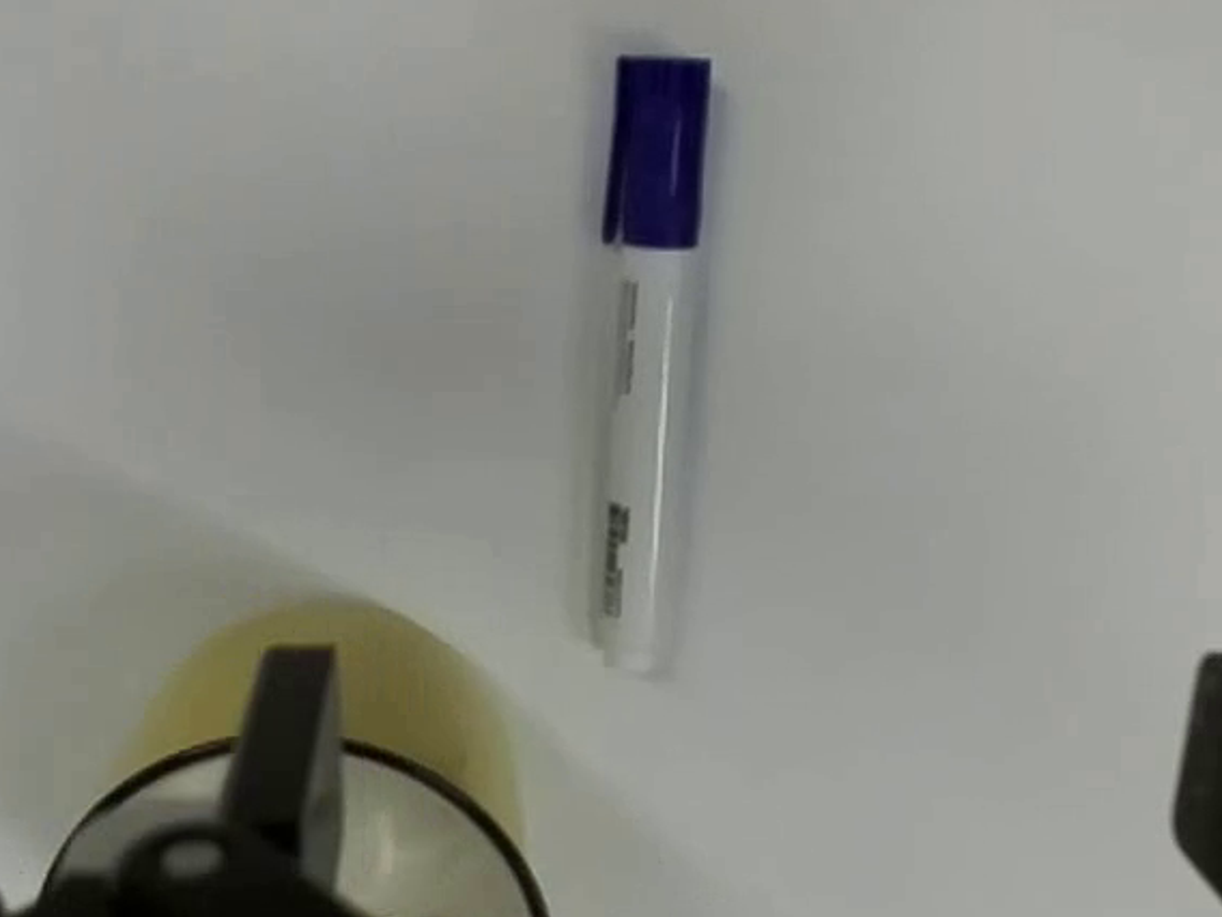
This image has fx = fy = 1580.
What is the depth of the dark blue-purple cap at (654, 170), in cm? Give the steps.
Real span ≈ 3.7 cm
Endpoints: (649, 246), (662, 57)
Span in the image = √((662 - 649)² + (246 - 57)²) = 189 px
Distance from the camera = focal length × real span / span in the image = 1580 × 3.7 / 189 = 30.9 cm
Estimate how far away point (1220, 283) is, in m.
0.335
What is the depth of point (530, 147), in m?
0.327
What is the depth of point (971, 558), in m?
0.353
